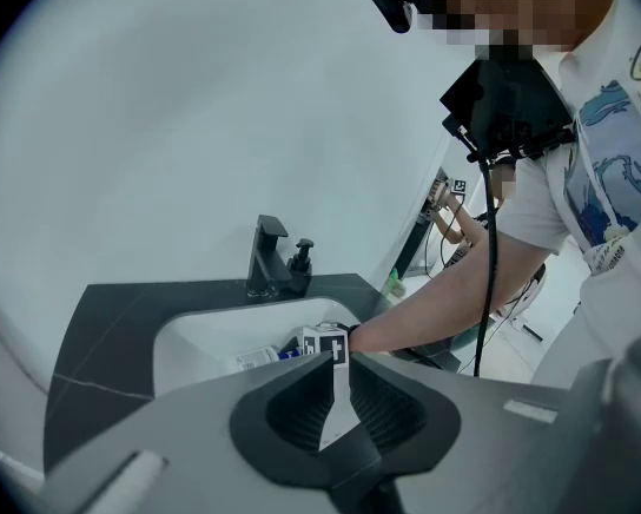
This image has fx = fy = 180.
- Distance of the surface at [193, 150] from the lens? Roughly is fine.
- Maybe 27 centimeters.
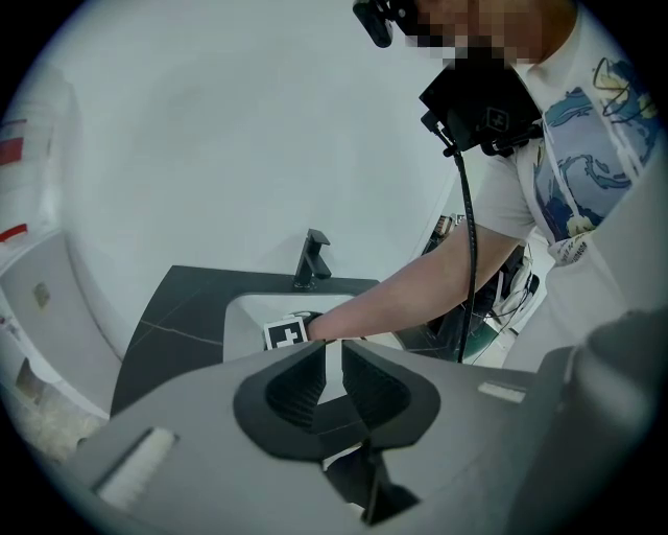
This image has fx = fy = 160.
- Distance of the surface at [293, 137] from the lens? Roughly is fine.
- Maybe 34 centimeters.
